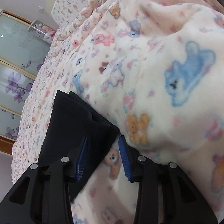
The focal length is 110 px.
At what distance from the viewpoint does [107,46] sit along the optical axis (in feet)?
0.52

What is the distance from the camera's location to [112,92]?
11.4cm

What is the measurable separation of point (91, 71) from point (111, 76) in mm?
63

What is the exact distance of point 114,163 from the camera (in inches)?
4.48

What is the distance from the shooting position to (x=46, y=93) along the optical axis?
0.37 m

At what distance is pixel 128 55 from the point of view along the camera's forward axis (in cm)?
10.7

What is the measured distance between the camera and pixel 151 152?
8.0 cm

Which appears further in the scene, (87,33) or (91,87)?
(87,33)

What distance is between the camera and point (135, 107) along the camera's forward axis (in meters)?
0.09

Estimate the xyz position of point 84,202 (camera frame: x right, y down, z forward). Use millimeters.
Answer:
(-36, 132, 109)

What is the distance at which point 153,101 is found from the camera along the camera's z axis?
0.07m

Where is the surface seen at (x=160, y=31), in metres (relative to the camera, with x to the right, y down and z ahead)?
(0.062, -0.098, 0.093)

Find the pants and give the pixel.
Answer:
[76,127]

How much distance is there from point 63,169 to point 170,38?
5.49 inches

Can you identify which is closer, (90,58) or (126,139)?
(126,139)

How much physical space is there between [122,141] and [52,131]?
0.14 meters

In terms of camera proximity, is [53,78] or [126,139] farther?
[53,78]

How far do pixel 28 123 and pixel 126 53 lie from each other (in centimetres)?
81.9
